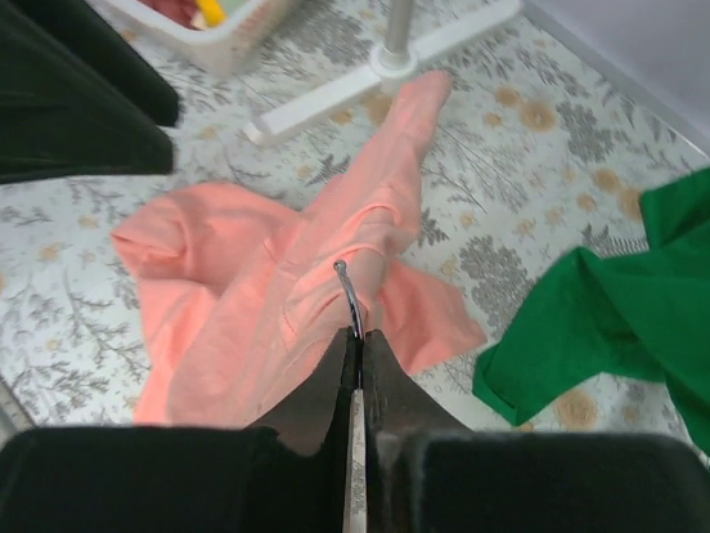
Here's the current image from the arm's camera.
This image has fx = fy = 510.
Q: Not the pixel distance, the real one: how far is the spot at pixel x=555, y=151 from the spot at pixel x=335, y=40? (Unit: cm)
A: Around 28.9 cm
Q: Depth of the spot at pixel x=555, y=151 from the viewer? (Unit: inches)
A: Around 22.2 in
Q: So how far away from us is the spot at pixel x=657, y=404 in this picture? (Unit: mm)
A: Around 470 mm
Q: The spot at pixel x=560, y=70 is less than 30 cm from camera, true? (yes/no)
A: No
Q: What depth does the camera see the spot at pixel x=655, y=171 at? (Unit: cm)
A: Around 55.9 cm
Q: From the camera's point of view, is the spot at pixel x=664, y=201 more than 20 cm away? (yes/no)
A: Yes
